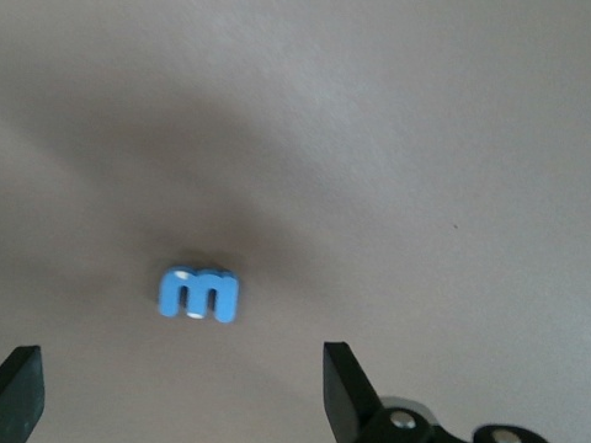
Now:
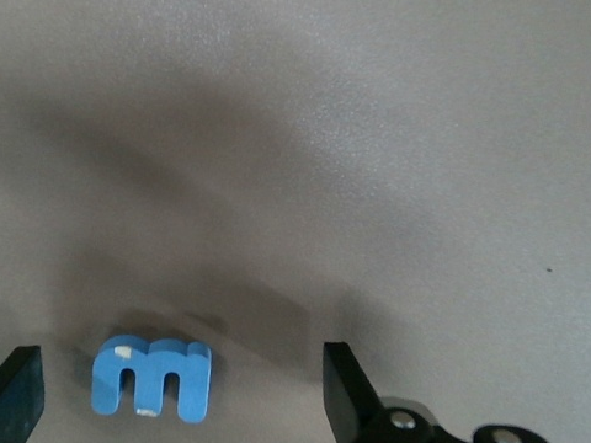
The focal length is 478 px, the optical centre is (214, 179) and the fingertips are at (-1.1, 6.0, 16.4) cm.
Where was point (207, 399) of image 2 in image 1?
[235, 307]
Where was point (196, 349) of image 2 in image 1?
[228, 274]
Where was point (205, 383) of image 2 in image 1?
[233, 296]
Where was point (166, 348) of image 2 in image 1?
[209, 273]
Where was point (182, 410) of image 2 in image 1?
[218, 314]
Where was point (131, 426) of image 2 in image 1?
[185, 324]
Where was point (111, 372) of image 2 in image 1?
[172, 288]
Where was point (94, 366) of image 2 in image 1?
[161, 283]
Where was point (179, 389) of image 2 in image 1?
[216, 300]
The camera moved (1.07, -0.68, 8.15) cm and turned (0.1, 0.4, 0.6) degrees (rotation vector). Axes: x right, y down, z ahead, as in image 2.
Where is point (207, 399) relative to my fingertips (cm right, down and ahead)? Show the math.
Same point in image 1: (235, 307)
Lens distortion: small
With the camera's turn undone = (235, 307) rotated by (-0.1, -0.4, -0.6) degrees = (233, 308)
Disparity in y = 308 - 399 = -91 px
Pixels from centre = 308 - 179 = 129 px
Depth = (focal length · move down - pixels from centre · move ahead) / disparity = (478 · (-0.68) - 129 · 8.15) / (-91) = (-325.04 - 1051.35) / (-91) = -1376.39 / (-91) = 15.1 cm
Right of the camera = (x - centre x) · depth / focal length = (207 - 214) · 15.1 / 478 = -0.2 cm
Down from the camera = (y - centre y) · depth / focal length = (399 - 179) · 15.1 / 478 = 6.9 cm
Offset = (right, down, depth) - fingertips = (-0.2, 6.9, 15.1) - (-1.1, 6.0, 16.4) = (0.9, 0.9, -1.3) cm
Is that point where the fingertips would close? yes
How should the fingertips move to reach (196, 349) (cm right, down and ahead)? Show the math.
Same point in image 1: (228, 274)
Lens distortion: small
With the camera's turn undone = (228, 274) rotated by (-0.1, -0.4, -0.6) degrees = (226, 275)
Disparity in y = 275 - 349 = -74 px
Pixels from centre = 275 - 179 = 96 px
Depth = (focal length · move down - pixels from centre · move ahead) / disparity = (478 · (-0.68) - 96 · 8.15) / (-74) = (-325.04 - 782.4) / (-74) = -1107.44 / (-74) = 15.0 cm
Right of the camera = (x - centre x) · depth / focal length = (196 - 214) · 15.0 / 478 = -0.6 cm
Down from the camera = (y - centre y) · depth / focal length = (349 - 179) · 15.0 / 478 = 5.3 cm
Offset = (right, down, depth) - fingertips = (-0.6, 5.3, 15.0) - (-1.1, 6.0, 16.4) = (0.5, -0.7, -1.4) cm
Is that point where the fingertips would close? yes
